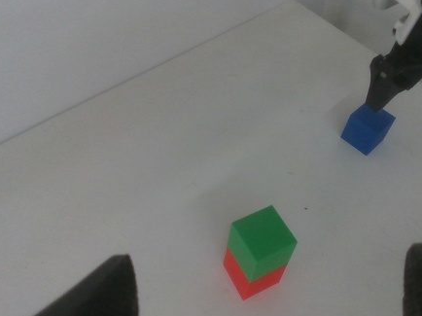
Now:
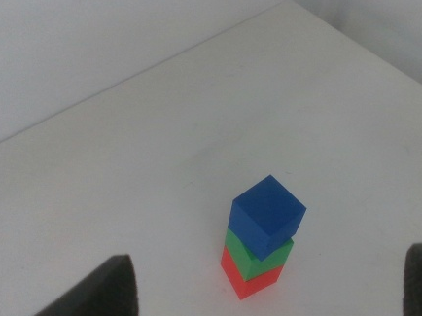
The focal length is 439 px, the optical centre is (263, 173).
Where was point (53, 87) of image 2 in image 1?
[56, 88]
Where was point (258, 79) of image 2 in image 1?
[260, 79]
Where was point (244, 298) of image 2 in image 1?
[247, 299]
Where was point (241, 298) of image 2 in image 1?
[244, 298]
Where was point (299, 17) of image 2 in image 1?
[301, 16]
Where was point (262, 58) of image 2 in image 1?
[264, 58]
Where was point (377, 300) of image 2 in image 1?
[380, 301]
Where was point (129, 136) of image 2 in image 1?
[132, 136]
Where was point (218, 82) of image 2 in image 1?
[220, 82]
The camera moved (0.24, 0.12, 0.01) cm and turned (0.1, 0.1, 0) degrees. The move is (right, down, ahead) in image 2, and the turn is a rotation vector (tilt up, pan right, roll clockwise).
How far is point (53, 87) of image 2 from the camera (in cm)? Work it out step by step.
In image 1: (56, 88)
Lens distortion: small
Corrected for the turn = (56, 88) rotated by (-0.1, -0.1, 0) degrees = (55, 89)
Disparity in x = 55 − 53 = 2 px, too small to triangulate
Estimated depth ≈ 58.4 cm
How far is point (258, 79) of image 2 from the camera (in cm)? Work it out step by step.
In image 1: (260, 79)
Lens distortion: small
Corrected for the turn = (260, 79) rotated by (-0.1, -0.1, 0) degrees = (259, 80)
Disparity in x = 259 − 258 = 1 px, too small to triangulate
Estimated depth ≈ 74.8 cm
